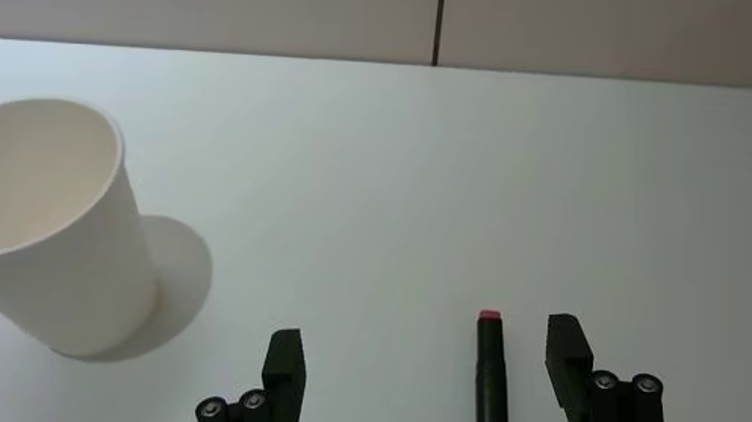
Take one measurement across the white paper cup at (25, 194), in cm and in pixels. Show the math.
True size: about 12.7 cm
Endpoints: (3, 104), (64, 352)
Size in the image = sqrt((64 - 3)^2 + (352 - 104)^2) = 255 px
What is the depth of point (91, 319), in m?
0.28
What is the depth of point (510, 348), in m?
0.33
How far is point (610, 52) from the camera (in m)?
0.47
